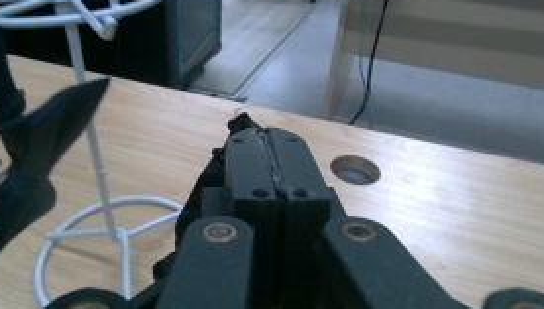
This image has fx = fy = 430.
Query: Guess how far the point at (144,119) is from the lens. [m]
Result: 0.49 m
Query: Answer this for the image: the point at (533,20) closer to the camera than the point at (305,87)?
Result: yes
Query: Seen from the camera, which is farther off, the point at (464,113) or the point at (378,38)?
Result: the point at (464,113)
